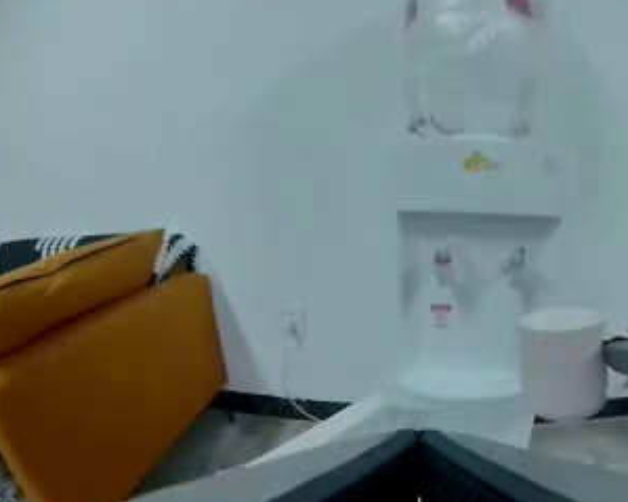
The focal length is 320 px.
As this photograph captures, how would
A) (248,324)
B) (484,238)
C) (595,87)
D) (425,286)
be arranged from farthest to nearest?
(248,324), (595,87), (425,286), (484,238)

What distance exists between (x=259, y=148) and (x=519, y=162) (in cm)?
69.1

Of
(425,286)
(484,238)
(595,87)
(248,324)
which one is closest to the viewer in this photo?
(484,238)

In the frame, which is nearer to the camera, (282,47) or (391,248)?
(391,248)

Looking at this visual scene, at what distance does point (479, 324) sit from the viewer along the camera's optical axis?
45.6 centimetres

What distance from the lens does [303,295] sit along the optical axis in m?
0.929

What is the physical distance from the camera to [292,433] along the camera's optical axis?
0.996 meters

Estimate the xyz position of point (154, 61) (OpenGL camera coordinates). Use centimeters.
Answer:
(-53.1, 58.7, -94.7)

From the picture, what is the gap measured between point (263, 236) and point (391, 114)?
1.574ft

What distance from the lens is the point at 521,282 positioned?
419mm

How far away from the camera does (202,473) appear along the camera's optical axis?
2.800ft

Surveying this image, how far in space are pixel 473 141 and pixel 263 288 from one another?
0.735 metres

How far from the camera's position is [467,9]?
39.3cm

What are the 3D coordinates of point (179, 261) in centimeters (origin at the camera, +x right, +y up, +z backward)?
(-41.0, -2.8, -98.9)

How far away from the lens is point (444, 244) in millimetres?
434

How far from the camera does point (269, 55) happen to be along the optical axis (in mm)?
833

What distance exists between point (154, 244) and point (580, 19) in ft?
4.230

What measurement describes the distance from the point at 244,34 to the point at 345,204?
22.45 inches

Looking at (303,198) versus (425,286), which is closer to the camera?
(425,286)

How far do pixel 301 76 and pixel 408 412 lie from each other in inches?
33.49

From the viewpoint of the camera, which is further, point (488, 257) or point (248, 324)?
point (248, 324)

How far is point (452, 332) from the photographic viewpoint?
47.4 centimetres

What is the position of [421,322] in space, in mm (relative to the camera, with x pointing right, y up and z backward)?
(172, -118, -488)
